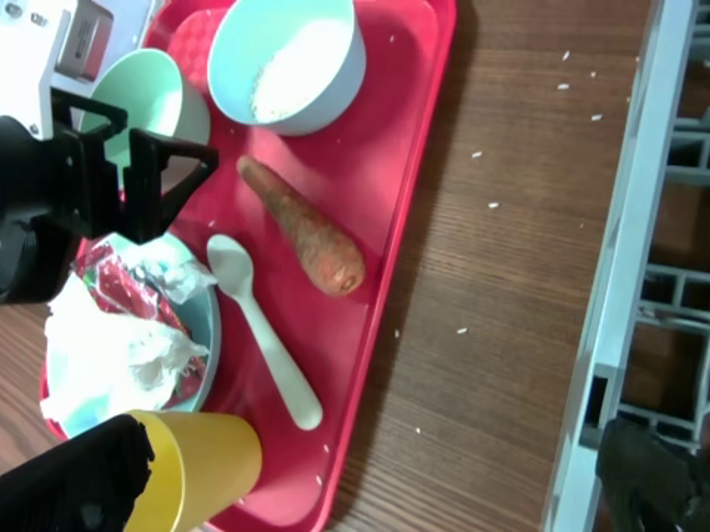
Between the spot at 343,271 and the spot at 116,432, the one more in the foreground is the spot at 116,432.
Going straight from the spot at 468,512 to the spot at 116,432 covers 237 mm.
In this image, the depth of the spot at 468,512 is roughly 267 mm.
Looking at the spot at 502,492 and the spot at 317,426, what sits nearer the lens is the spot at 502,492.
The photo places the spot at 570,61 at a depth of 288 mm.
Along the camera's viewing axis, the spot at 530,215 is 282 mm out.
